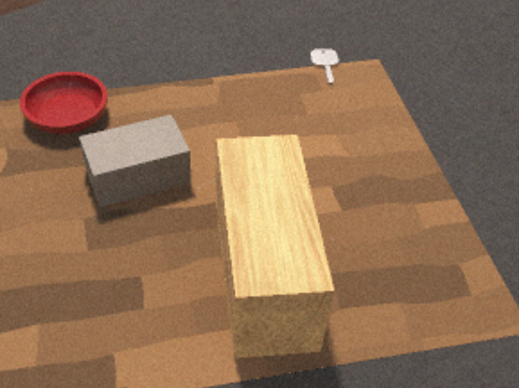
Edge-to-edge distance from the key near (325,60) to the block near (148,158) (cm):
17.2
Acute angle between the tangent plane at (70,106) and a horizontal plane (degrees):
0
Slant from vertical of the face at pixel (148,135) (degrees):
90
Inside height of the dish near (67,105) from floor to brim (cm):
1.6
